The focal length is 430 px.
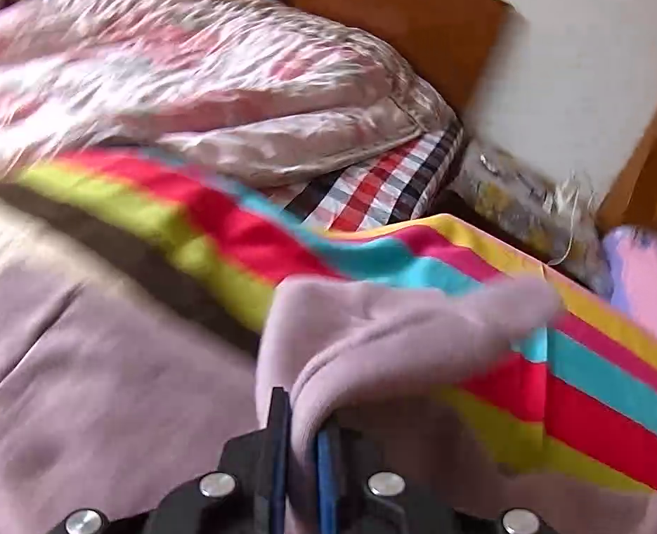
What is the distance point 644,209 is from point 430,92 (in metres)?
0.829

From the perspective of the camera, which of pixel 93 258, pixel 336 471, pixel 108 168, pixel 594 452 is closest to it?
pixel 336 471

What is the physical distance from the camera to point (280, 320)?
17.6 centimetres

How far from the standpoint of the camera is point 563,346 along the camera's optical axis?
35.4 centimetres

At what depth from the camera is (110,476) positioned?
0.154 m

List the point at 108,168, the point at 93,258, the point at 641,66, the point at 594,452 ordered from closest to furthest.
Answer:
the point at 93,258 < the point at 594,452 < the point at 108,168 < the point at 641,66

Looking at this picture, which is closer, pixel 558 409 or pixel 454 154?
pixel 558 409

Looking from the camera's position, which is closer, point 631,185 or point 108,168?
point 108,168

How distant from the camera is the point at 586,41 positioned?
111.1cm

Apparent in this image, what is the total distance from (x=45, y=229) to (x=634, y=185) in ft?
5.149

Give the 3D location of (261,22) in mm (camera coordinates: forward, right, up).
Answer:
(1151, -190, 742)

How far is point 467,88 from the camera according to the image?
1.348 meters

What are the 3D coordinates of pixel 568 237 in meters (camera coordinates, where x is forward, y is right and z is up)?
(1.103, 0.686, 0.093)

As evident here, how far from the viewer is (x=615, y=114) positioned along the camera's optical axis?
1196 mm

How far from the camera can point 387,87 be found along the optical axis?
1171mm

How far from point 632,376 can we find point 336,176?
0.649 meters

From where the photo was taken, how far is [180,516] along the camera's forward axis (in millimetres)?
63

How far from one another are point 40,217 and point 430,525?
11.82 inches

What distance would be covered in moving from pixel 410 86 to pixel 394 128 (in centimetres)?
27.5

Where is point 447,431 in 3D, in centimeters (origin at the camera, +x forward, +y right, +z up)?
(18.8, 5.7, -7.6)

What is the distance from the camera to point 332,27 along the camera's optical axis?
120.7 cm

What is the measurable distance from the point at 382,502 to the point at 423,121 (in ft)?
4.106

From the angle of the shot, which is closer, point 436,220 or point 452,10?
point 436,220
